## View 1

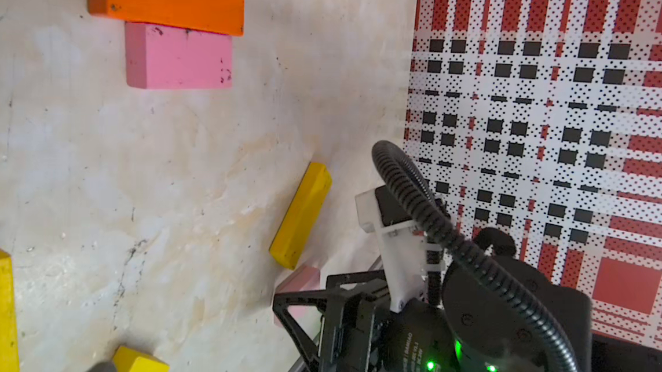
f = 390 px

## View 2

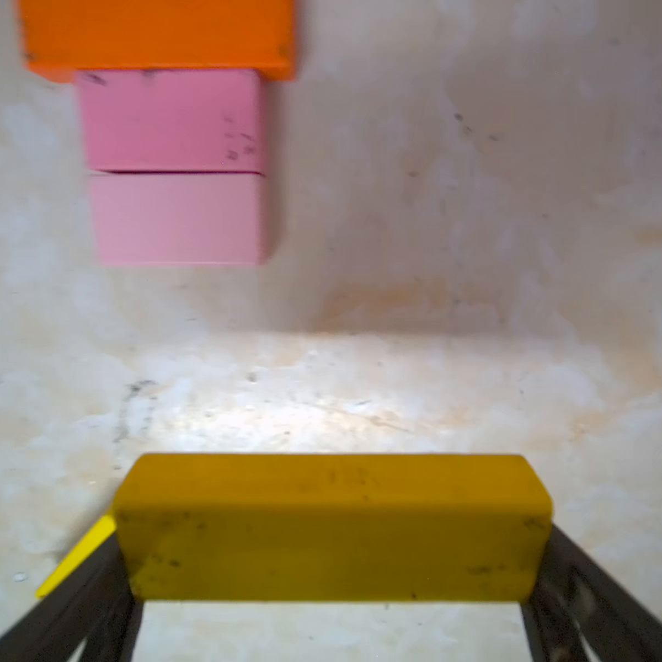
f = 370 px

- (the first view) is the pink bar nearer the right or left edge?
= left
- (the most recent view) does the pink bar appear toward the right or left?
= left
